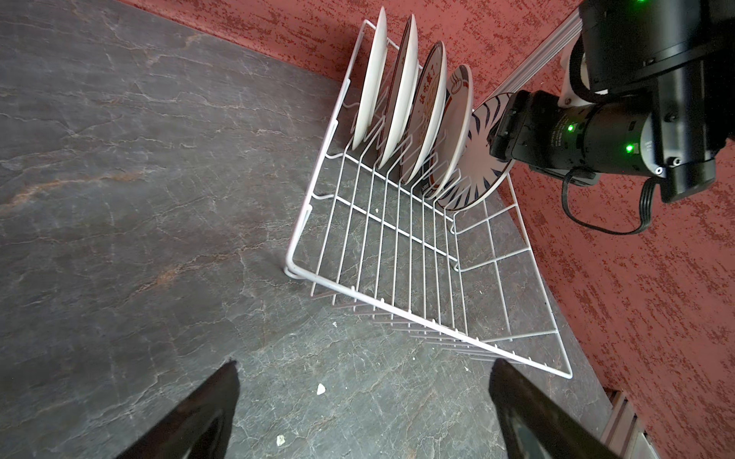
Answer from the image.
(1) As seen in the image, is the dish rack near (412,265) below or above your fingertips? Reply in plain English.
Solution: The dish rack near (412,265) appears above the fingertips in the image.
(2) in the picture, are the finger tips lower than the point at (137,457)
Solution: No.
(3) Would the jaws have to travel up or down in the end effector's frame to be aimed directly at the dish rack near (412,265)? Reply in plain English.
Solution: Move down.
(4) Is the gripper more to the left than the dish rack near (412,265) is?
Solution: yes
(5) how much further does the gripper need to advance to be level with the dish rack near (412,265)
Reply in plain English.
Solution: 9.7 inches forward.
